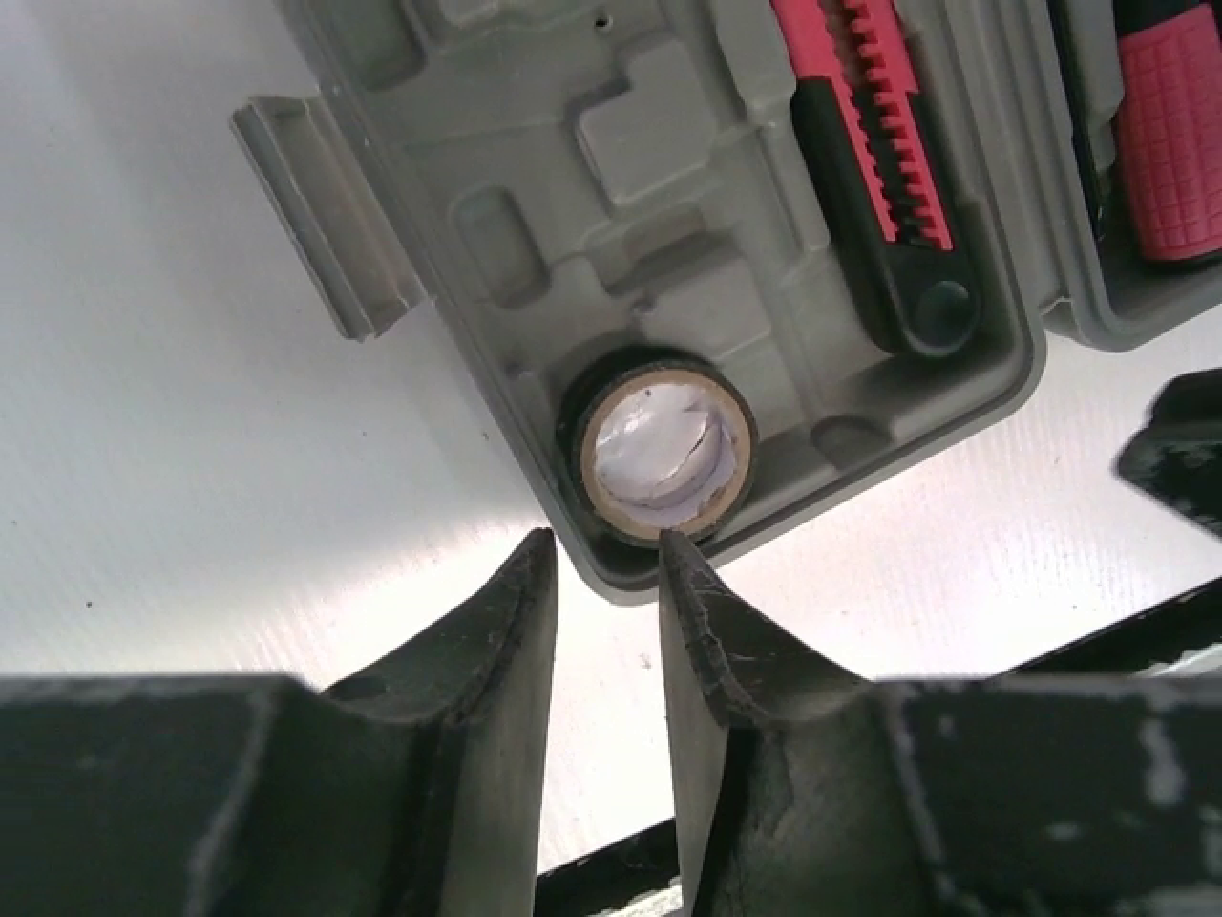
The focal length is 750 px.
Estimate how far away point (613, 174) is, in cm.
15.1
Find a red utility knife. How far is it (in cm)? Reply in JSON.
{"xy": [875, 167], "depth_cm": 16.1}
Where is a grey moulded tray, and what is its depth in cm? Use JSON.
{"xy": [569, 172], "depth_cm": 15.6}
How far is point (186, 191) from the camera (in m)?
0.153
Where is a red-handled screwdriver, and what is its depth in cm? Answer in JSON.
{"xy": [1169, 123], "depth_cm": 16.6}
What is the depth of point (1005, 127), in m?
0.159
